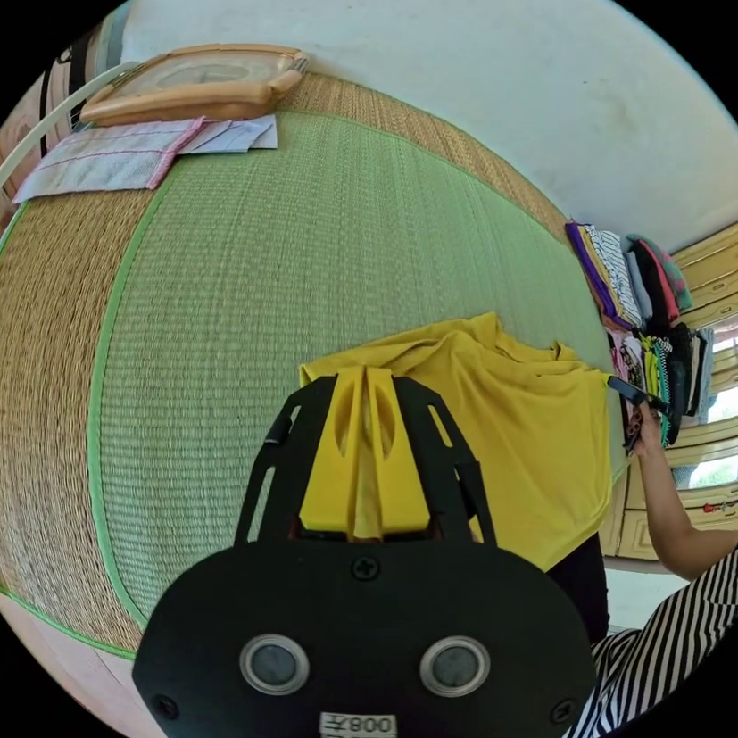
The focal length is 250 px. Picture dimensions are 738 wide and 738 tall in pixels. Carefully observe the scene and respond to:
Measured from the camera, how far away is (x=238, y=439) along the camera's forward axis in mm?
191

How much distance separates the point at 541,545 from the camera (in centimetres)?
30.3

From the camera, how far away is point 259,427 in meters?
0.201

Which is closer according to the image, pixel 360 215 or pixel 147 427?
pixel 147 427

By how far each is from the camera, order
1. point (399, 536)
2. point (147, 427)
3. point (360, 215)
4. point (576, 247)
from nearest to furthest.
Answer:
point (399, 536), point (147, 427), point (360, 215), point (576, 247)

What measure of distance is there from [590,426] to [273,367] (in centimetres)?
64.4

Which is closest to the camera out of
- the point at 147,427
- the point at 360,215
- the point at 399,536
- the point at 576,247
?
the point at 399,536

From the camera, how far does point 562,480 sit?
0.352m

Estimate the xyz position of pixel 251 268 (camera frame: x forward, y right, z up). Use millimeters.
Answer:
(229, -119, 103)

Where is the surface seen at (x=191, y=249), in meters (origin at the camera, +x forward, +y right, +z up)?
(0.204, -0.181, 0.125)

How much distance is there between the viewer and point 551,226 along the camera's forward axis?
66.3 cm

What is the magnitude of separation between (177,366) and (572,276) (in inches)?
38.57

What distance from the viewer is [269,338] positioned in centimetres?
22.2

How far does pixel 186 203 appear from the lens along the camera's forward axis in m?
0.209

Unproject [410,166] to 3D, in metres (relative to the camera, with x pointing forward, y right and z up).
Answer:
(0.383, 0.077, 0.381)

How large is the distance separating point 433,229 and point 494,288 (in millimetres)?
143

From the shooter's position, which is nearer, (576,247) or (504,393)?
(504,393)

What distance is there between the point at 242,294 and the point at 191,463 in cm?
16.0

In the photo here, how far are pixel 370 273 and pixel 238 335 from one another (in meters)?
0.165

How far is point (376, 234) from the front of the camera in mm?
306

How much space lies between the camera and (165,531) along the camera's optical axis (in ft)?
0.462

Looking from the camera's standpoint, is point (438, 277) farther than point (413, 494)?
Yes

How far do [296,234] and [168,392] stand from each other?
211 millimetres
